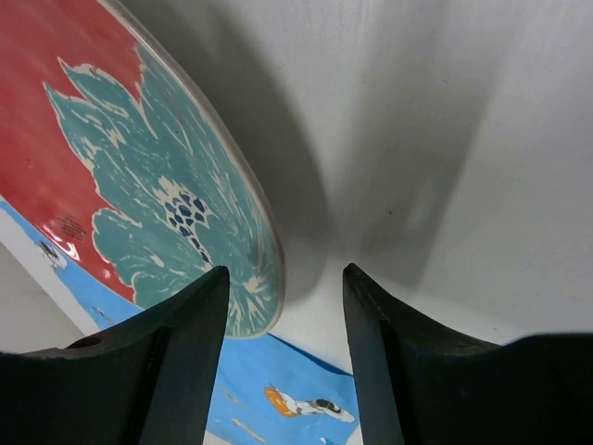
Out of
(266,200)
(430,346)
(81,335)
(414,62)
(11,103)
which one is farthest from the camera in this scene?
(81,335)

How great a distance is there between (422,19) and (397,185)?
0.050 meters

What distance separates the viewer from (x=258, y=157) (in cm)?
14.3

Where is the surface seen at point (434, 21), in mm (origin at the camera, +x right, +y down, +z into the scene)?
(32, -48, 86)

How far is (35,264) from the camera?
456 mm

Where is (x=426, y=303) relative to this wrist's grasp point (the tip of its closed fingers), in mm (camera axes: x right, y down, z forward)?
(58, 13, 2)

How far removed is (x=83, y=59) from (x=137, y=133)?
3.1cm

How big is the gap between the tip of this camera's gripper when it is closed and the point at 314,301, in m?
0.049

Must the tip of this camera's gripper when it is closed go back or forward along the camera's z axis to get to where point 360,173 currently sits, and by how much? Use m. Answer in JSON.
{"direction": "back", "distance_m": 0.024}

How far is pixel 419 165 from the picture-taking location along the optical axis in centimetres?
11.3

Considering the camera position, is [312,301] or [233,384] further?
[233,384]

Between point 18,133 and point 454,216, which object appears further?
point 18,133

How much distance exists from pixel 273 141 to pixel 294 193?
23 millimetres

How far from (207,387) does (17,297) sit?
0.593 m

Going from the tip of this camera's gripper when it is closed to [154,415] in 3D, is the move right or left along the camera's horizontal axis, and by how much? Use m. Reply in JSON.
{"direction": "left", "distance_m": 0.022}

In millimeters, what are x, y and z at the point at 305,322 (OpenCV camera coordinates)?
(4, 56, 211)

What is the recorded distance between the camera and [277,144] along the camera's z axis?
13.4cm

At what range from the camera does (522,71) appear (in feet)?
0.275

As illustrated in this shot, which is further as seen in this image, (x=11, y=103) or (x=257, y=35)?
(x=11, y=103)

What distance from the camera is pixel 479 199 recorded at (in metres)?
0.110

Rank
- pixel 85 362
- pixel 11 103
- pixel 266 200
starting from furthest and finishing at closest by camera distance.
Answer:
pixel 11 103
pixel 266 200
pixel 85 362

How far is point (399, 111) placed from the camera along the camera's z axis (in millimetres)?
104

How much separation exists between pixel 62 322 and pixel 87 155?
58.9cm

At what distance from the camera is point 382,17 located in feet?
0.298

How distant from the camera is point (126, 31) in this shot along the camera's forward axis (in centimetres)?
9.1

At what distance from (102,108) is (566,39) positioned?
6.07 inches

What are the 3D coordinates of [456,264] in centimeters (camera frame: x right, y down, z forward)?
(5.6, 1.4, 13.0)
